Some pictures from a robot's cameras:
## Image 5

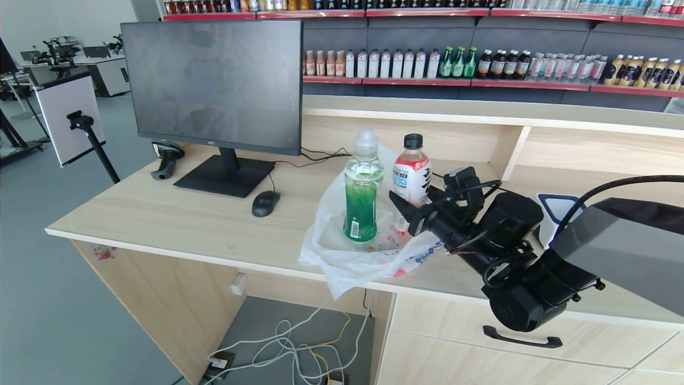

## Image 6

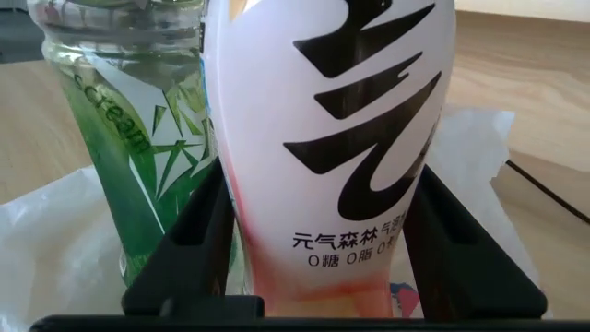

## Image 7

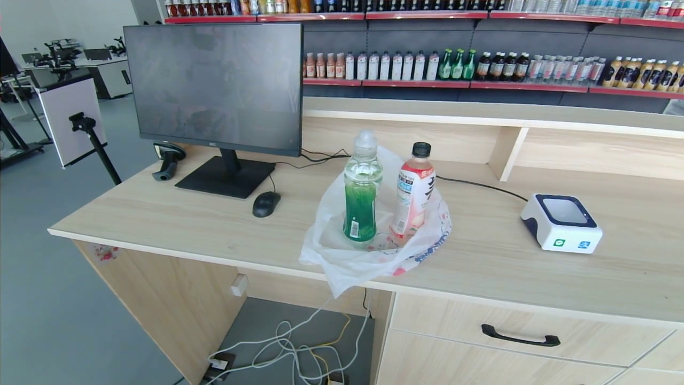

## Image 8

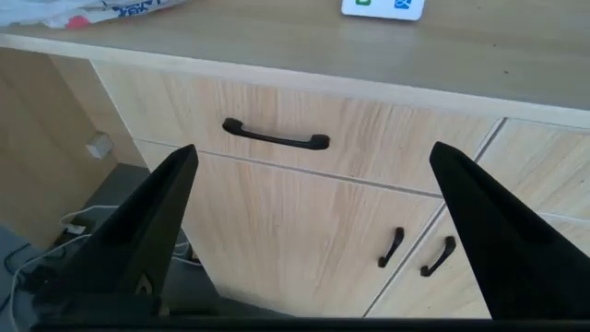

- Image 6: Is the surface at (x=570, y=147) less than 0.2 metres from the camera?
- No.
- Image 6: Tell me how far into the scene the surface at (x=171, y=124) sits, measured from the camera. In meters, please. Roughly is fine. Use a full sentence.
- From where the picture was taken, the surface at (x=171, y=124) is about 0.11 metres away.
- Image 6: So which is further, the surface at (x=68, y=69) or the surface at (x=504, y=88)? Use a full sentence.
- Out of the surface at (x=68, y=69) and the surface at (x=504, y=88), the one further from the camera is the surface at (x=504, y=88).
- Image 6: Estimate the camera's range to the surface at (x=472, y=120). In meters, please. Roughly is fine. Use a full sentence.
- Looking through the camera, the surface at (x=472, y=120) is about 0.22 metres away.
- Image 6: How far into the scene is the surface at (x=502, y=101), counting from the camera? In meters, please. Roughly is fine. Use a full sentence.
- The camera's distance to the surface at (x=502, y=101) comes out to 0.35 metres.
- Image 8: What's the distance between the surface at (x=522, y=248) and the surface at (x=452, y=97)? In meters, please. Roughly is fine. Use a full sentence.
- The distance of the surface at (x=522, y=248) from the surface at (x=452, y=97) is about 0.16 metres.
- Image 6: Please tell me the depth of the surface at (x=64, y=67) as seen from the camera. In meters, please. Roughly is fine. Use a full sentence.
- From the lens, the surface at (x=64, y=67) is about 0.10 metres away.
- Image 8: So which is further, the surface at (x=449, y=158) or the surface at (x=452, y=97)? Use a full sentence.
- Of the surface at (x=449, y=158) and the surface at (x=452, y=97), the more distant from the viewpoint is the surface at (x=452, y=97).
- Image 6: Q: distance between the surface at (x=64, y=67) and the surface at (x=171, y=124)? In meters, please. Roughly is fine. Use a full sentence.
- The real-world distance between the surface at (x=64, y=67) and the surface at (x=171, y=124) is approximately 0.04 metres.
